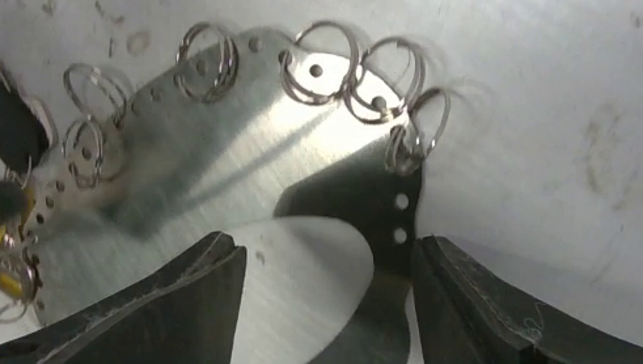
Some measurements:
Looking through the camera, pixel [477, 32] is about 13.3 cm away.
Pixel [424, 96] lies at roughly 14.2 cm from the camera.
From the viewpoint of this photo, pixel [469, 266] is 11.5 cm away.
Between pixel [566, 189] and pixel [20, 62], the one lying at greater depth is pixel [20, 62].
In the real scene, pixel [469, 266] and pixel [540, 76] are separated by 4.8 cm, point to point.
The distance of pixel [208, 339] from pixel [566, 189] is about 8.8 cm.
In this image, the depth of pixel [208, 339] is roughly 12.2 cm.
